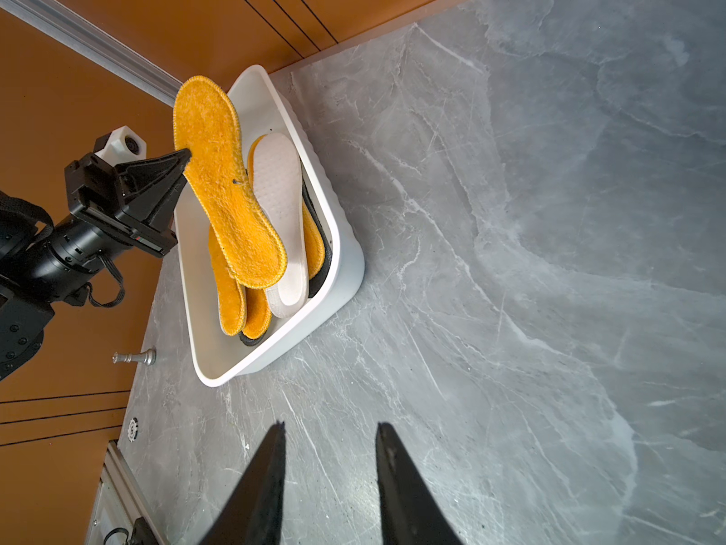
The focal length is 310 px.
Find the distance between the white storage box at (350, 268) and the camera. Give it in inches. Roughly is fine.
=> 11 inches
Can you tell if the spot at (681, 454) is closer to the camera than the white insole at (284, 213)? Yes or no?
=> Yes
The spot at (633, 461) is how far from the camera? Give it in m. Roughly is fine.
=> 0.20 metres
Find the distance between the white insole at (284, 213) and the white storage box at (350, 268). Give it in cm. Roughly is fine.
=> 13 centimetres
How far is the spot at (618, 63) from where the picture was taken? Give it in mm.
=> 242 millimetres
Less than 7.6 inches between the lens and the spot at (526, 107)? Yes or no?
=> No
